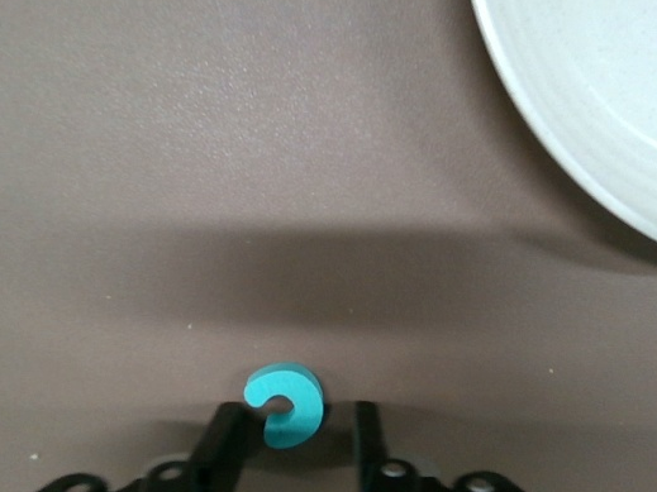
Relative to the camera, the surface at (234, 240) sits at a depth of 5.9 inches.
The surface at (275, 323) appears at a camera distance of 6.0 inches.
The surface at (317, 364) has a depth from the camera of 6.1 inches.
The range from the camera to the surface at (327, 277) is 6.0 inches.
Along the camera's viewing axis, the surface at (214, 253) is 5.9 inches out.
